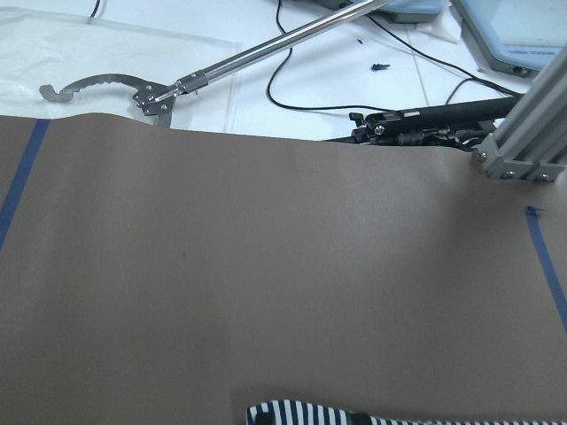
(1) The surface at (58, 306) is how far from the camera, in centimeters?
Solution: 25.3 centimeters.
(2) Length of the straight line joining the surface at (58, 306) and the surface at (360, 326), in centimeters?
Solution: 19.1 centimeters.
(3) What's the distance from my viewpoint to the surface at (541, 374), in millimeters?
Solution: 275 millimeters.
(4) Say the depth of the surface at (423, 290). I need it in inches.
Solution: 11.6 inches.
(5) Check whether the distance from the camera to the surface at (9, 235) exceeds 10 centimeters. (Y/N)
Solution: Y.
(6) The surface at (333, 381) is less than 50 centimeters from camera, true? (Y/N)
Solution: Y.
